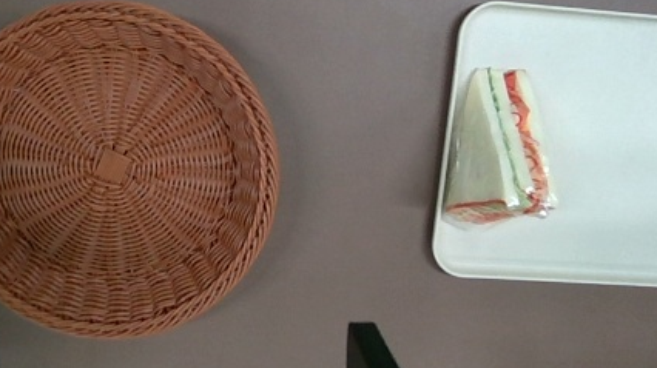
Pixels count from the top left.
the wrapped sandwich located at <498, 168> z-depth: 49.3 centimetres
